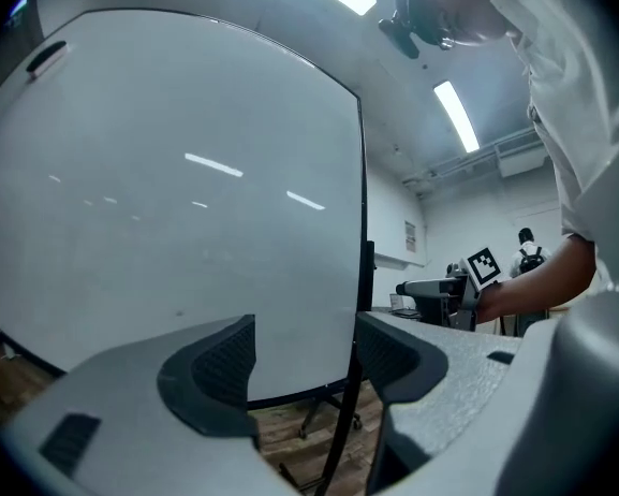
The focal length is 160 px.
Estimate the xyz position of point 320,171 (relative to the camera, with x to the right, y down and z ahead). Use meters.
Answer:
(0.022, -0.156, 0.309)

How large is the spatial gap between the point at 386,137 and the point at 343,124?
2.487 m

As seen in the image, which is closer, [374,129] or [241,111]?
[241,111]

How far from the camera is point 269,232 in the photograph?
0.786 feet

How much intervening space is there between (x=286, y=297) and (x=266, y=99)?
38.4cm

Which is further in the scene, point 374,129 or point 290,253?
point 374,129

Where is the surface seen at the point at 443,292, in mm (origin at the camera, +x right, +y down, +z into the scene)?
(236, 82, 237)

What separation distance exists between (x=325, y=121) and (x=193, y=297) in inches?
17.81

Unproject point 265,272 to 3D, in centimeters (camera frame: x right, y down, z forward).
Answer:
(-6.4, 3.6, 23.2)

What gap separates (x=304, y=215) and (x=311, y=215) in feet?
0.053

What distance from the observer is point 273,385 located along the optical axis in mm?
221

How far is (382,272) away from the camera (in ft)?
8.058

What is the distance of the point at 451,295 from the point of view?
0.764 feet

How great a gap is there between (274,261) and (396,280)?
2.900m

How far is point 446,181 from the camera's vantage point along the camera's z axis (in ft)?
9.366

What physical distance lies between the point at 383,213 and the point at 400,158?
1070 mm

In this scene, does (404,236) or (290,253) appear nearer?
(290,253)

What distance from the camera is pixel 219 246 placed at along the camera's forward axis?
0.197 meters

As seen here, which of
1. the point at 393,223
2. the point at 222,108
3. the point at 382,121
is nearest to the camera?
the point at 222,108

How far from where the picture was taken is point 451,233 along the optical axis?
2757 millimetres

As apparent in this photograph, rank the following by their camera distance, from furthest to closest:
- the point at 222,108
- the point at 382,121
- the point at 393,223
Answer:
the point at 393,223
the point at 382,121
the point at 222,108

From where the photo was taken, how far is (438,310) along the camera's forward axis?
254mm

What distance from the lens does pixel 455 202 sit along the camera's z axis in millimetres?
2705
